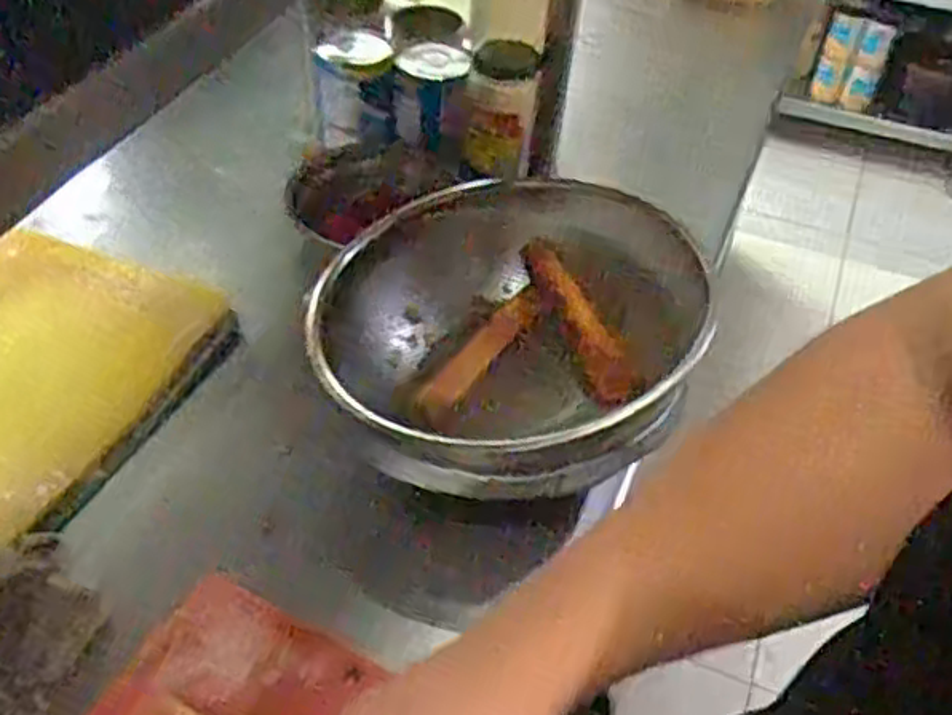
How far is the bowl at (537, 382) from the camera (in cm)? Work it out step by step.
Opposite edges: (303, 338), (714, 338)
Real size ≈ 29.3 cm
Apparent size = 714 - 303 = 411 px
Focal length ≈ 930 px
Distance from the camera = focal length * real size / apparent size = 930 * 29.3 / 411 = 66.3 cm
